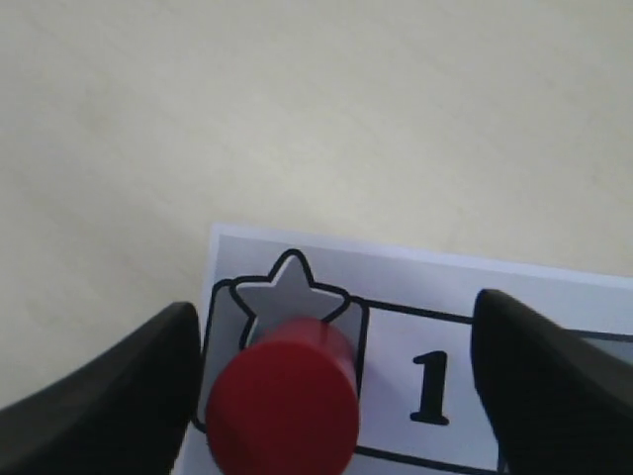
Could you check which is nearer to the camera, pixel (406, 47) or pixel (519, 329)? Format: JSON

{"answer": "pixel (519, 329)"}

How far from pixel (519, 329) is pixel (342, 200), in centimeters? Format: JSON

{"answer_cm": 8}

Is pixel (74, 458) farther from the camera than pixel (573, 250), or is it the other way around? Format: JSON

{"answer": "pixel (573, 250)"}

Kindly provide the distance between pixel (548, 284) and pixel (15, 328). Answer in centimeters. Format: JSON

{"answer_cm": 18}

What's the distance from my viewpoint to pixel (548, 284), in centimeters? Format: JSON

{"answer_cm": 16}

